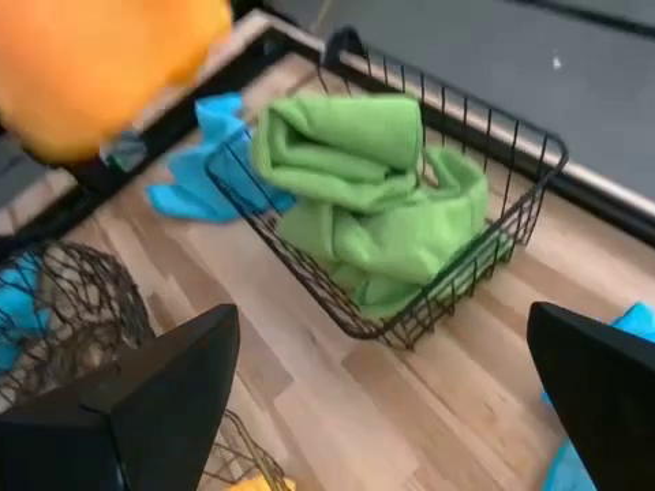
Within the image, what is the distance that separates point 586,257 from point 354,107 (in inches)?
10.08

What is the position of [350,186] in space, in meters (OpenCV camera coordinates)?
(0.020, -0.051, 0.383)

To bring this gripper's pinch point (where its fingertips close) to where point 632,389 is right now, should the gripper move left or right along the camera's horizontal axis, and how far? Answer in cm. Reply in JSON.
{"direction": "right", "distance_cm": 3.5}

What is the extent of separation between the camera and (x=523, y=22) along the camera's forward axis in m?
1.92

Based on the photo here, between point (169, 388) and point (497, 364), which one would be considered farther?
point (497, 364)

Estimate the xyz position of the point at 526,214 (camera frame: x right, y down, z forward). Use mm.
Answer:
(206, -32, 447)

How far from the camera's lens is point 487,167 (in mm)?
490

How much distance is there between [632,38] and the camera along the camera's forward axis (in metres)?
1.65

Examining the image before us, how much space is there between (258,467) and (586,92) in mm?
1752

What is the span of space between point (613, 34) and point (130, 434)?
218.6 centimetres

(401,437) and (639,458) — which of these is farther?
(401,437)

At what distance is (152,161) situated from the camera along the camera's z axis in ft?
2.38

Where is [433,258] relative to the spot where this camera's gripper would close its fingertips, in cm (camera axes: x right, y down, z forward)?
(6.9, -0.9, 24.1)

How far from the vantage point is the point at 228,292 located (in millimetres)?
535

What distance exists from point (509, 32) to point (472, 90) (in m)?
0.39

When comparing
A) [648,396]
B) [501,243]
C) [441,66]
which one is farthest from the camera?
[441,66]

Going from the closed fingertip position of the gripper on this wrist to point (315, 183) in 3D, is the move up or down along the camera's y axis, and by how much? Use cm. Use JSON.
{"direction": "up", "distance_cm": 7.0}

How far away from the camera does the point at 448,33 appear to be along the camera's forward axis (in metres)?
2.06

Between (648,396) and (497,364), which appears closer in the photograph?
(648,396)

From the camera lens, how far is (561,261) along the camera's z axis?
40.8 cm

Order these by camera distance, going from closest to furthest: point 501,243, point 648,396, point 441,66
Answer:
point 648,396, point 501,243, point 441,66

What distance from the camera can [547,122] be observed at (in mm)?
1578

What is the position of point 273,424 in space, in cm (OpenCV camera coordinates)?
(-5.2, 17.4, 42.9)

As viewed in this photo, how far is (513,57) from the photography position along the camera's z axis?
1820 mm

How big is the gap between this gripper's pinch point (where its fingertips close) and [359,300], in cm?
29.4

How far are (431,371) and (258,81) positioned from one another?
1.854ft

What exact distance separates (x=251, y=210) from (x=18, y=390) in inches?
14.16
